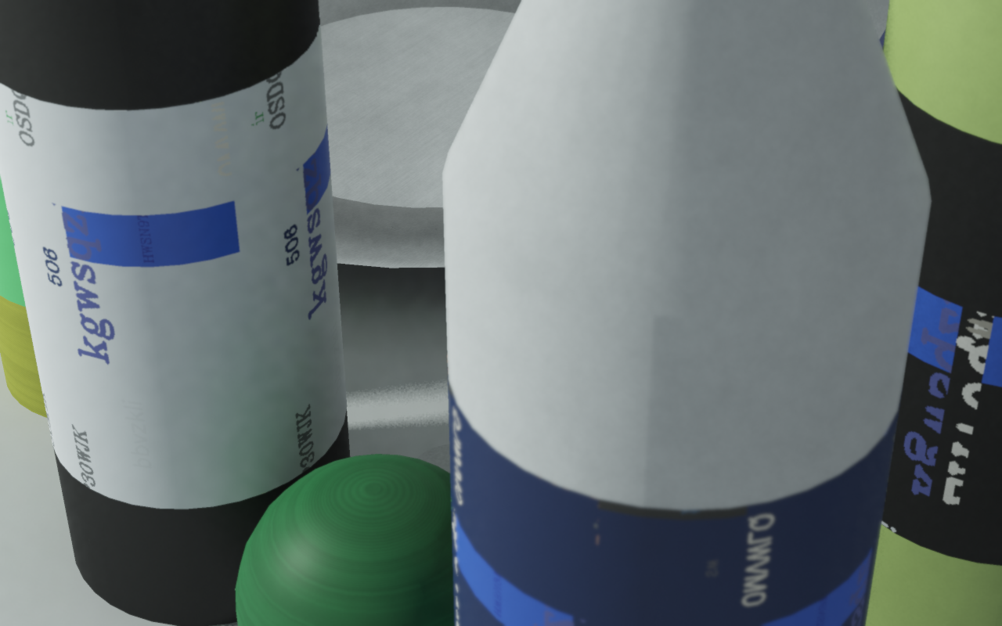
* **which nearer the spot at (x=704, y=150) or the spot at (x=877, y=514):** the spot at (x=704, y=150)
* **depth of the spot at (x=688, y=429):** 26.6 cm
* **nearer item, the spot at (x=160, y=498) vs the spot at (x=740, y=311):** the spot at (x=740, y=311)
